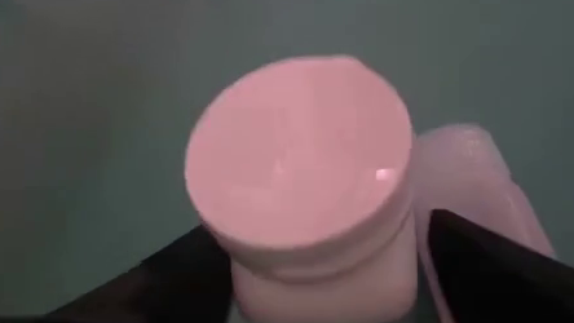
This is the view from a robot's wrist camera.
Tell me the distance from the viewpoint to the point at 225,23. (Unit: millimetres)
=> 229
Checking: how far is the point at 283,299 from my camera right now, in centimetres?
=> 7.8
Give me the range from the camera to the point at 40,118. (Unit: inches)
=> 8.7
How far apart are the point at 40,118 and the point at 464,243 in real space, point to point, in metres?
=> 0.218
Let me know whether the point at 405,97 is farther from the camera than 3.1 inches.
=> yes
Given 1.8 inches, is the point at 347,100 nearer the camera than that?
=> no
